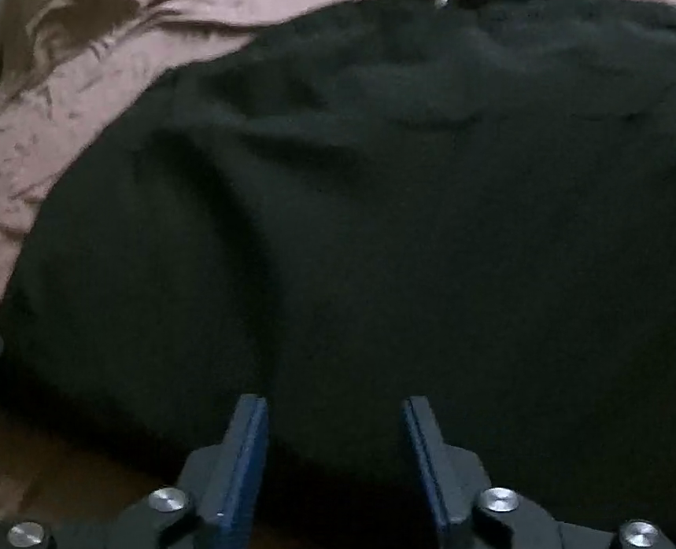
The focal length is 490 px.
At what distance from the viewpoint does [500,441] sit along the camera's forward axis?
14.3cm

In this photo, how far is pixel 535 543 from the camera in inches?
2.76

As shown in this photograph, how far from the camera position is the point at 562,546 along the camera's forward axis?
6.9 cm

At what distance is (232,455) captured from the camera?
96 mm

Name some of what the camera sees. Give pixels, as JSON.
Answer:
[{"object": "folded black garment", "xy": [495, 242]}]

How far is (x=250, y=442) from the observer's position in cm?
10.1

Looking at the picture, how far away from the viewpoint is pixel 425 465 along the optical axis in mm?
98

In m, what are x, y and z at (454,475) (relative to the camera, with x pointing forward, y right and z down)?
(0.093, 0.024, 0.041)

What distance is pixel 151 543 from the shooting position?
0.068m

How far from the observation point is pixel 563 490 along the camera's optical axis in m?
0.135

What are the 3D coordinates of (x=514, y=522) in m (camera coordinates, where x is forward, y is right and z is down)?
(0.076, 0.032, 0.045)
